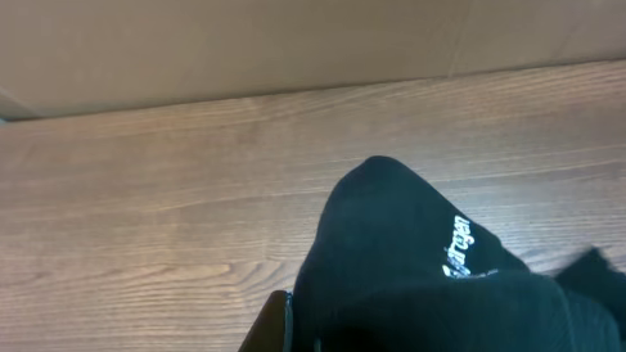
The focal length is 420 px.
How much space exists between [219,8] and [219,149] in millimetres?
211

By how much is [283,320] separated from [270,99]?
56.9 centimetres

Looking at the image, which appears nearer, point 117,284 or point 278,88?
point 117,284

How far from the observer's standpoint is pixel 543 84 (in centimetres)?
57.4

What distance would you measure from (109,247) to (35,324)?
12.8 centimetres

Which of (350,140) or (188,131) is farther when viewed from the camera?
(188,131)

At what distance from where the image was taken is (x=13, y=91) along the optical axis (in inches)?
24.08

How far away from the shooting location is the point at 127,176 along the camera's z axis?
0.60 meters

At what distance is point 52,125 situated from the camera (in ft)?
2.18

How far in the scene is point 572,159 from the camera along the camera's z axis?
52.4 cm

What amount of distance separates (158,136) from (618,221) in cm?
61.3

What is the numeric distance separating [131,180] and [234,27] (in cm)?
27.4

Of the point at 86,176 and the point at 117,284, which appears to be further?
the point at 86,176

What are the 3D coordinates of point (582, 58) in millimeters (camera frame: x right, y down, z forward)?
(370, -161, 571)

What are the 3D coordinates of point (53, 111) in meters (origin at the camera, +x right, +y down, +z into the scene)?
(-0.424, -0.106, 0.666)

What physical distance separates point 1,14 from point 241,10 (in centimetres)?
27.3

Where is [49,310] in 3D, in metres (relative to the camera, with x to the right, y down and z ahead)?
(-0.341, 0.174, 0.533)

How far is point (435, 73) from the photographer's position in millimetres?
591

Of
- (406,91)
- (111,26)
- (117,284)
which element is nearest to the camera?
(111,26)

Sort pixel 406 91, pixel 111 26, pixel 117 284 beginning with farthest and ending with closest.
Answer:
pixel 406 91
pixel 117 284
pixel 111 26

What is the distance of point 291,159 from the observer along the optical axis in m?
0.58

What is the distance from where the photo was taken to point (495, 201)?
516 mm

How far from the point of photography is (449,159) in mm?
547
